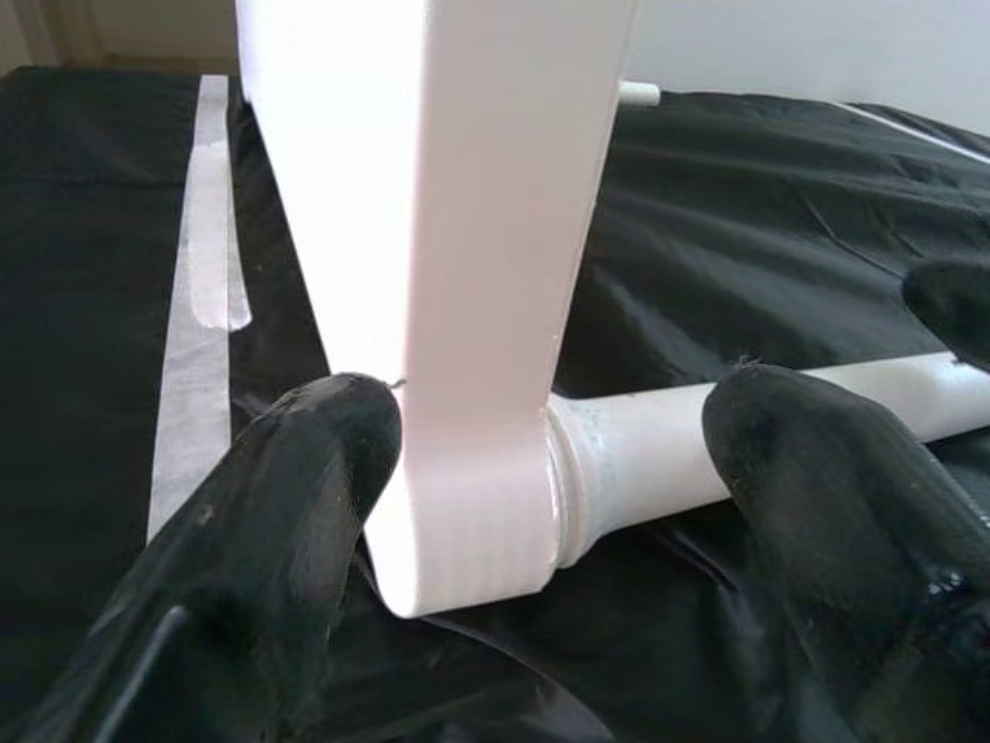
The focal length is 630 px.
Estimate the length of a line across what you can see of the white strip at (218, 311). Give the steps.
Real size ≈ 3.6 cm
Edge pixels: (170, 306), (250, 315)
Size in pixels = √((250 − 170)² + (315 − 306)²) = 81 px
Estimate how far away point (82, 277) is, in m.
0.293
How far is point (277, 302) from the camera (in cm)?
28.6
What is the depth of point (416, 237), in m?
0.112
